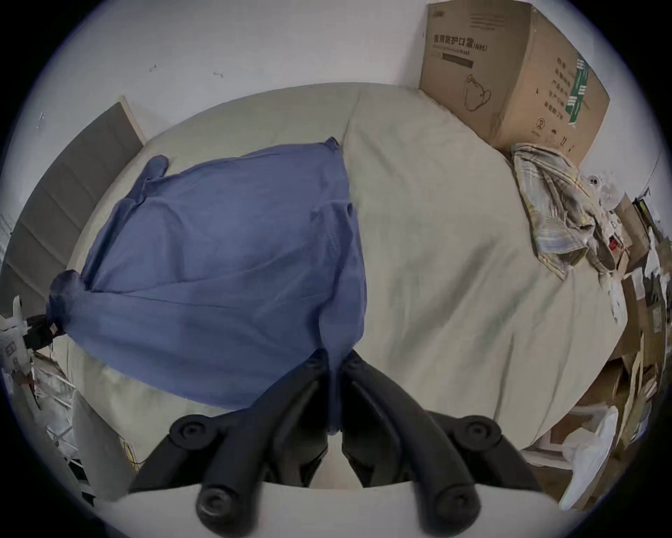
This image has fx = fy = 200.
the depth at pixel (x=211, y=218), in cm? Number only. 22.2
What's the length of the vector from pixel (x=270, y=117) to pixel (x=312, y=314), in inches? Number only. 20.7
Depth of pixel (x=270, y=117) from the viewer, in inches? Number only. 16.2
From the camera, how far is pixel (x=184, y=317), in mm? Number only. 172
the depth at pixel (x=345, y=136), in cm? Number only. 32.6
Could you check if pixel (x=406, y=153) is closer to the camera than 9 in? No
